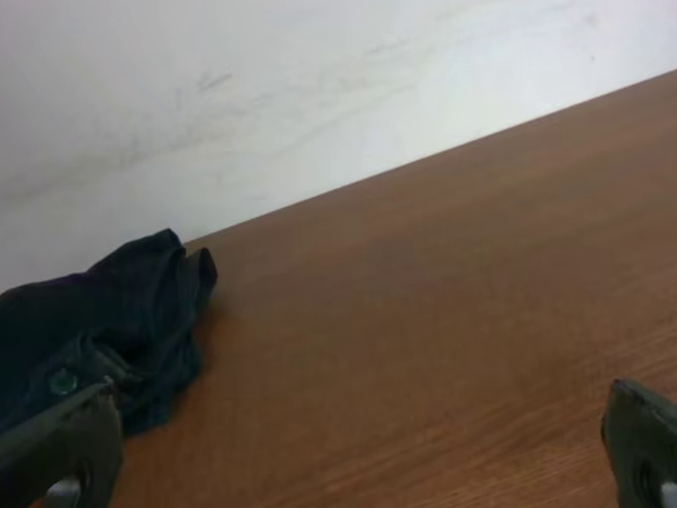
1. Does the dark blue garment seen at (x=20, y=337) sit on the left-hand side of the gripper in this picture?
Yes.
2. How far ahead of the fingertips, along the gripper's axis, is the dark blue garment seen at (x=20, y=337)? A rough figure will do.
Measured along the approach axis, the fingertips are short of the dark blue garment seen at (x=20, y=337) by 26 centimetres.
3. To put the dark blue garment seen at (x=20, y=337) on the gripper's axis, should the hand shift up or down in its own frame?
In the gripper frame, pointing straight at the dark blue garment seen at (x=20, y=337) requires the gripper to move down.
